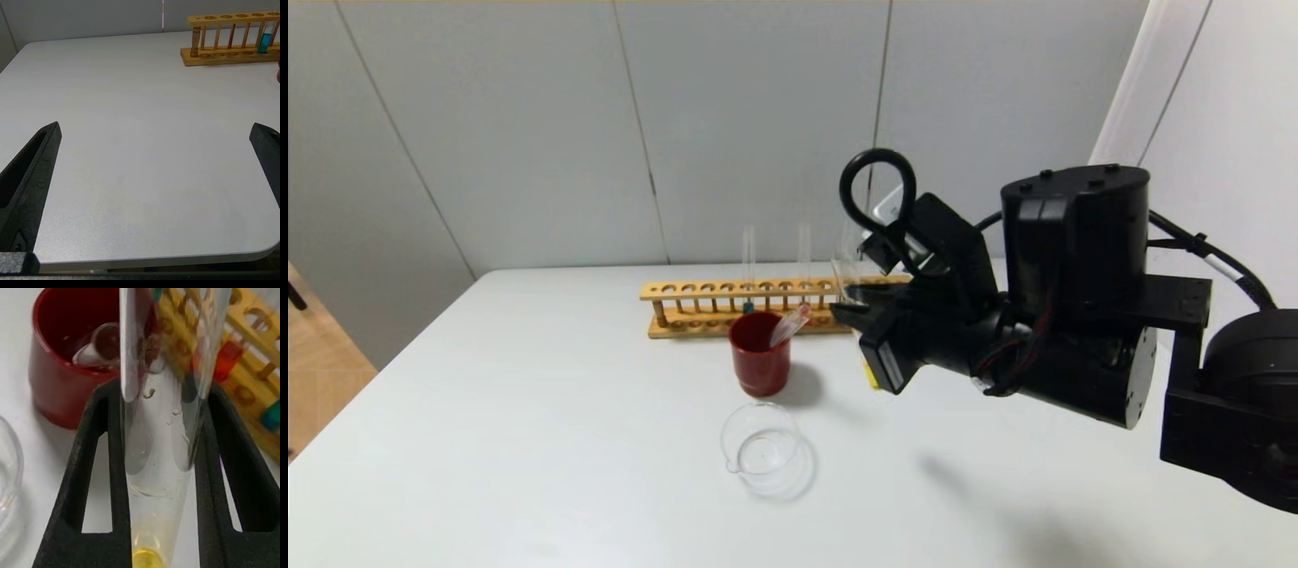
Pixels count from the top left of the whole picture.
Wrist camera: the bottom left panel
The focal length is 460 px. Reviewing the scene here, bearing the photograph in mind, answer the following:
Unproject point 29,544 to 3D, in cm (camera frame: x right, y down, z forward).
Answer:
(-7.3, 7.7, 30.2)

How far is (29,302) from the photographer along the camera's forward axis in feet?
1.277

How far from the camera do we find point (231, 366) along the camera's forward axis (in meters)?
0.378

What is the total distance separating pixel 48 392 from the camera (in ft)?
1.000

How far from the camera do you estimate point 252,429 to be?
38.1 centimetres

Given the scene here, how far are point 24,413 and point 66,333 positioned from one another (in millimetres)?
67

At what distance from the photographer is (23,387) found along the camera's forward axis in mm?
351

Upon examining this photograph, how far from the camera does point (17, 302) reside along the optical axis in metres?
0.386

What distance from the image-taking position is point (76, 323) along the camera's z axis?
329mm

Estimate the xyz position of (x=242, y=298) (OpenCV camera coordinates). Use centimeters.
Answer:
(7.5, -9.5, 33.8)

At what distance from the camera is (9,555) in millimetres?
295
